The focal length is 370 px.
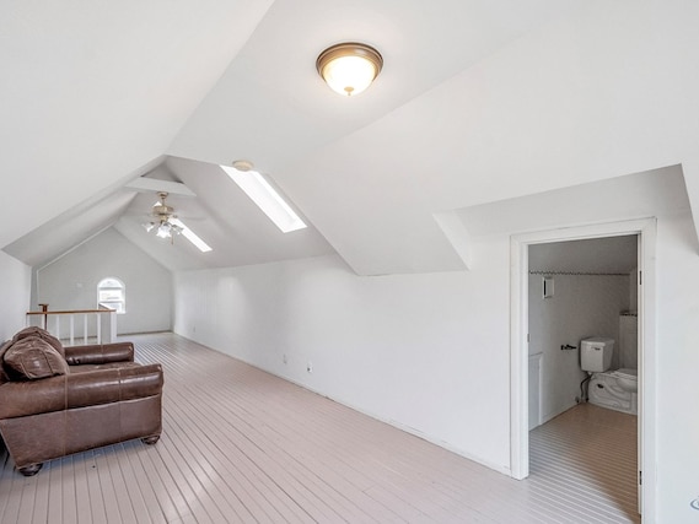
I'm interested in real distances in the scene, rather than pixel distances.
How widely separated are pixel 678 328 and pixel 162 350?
8038 mm

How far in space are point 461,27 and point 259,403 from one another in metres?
4.16

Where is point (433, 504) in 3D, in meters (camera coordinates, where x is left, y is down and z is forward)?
(-0.52, 1.52, 2.33)

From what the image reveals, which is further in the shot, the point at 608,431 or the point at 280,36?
the point at 608,431

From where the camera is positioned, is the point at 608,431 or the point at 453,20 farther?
the point at 608,431

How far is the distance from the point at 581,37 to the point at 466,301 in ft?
6.63

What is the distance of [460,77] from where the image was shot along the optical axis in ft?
5.62

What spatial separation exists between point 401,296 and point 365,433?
4.33 ft

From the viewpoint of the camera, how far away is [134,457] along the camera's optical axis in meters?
2.97

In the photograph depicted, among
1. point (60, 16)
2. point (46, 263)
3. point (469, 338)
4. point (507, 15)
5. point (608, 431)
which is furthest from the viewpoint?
point (46, 263)

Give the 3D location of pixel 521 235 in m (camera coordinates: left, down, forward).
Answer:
(-1.23, -0.19, 2.69)

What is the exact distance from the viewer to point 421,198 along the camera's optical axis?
8.52ft

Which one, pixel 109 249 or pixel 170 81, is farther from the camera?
pixel 109 249

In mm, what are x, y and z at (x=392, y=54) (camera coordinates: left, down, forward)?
(-173, -843, 1512)

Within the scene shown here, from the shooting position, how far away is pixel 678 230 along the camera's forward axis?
200cm

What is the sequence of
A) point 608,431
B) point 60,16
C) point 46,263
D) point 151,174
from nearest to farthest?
point 60,16
point 608,431
point 151,174
point 46,263

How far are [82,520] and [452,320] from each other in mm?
2806

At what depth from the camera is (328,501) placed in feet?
7.81

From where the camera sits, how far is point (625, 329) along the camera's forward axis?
465 centimetres

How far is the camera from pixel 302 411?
4.04m

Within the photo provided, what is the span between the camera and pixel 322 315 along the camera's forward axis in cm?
464

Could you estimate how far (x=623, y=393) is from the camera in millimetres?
4075

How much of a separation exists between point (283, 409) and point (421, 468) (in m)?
1.84
